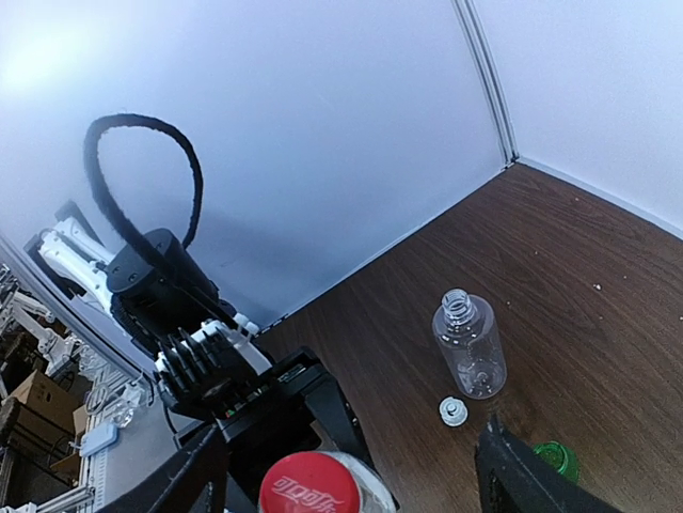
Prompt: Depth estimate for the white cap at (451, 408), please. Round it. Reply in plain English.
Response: It's about 40 cm away.

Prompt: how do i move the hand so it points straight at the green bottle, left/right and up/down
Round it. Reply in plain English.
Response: Go 15 cm right and 13 cm down.

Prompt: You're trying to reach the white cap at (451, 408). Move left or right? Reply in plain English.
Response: Right, judging by the image.

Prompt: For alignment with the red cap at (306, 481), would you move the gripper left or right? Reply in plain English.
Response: Left, as far as I can tell.

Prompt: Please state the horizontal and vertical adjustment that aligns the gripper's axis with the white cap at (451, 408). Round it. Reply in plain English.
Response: Shift 13 cm right and 25 cm down.

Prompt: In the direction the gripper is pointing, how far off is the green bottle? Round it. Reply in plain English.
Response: Close to 7 cm.

